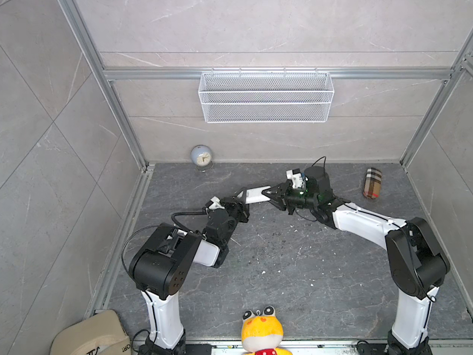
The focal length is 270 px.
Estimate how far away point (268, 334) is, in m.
0.723
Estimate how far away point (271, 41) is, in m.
0.865
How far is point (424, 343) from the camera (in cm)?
65.1
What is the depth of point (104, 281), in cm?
94.5
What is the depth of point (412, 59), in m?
0.917
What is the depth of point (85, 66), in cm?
87.4
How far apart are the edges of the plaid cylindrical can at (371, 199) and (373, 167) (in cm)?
15.4
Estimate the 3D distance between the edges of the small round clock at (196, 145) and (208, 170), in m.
0.118
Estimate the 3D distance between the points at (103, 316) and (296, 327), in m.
0.588
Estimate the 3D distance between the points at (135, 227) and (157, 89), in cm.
64.0
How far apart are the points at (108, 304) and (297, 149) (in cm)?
89.7
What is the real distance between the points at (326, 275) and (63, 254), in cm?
79.1
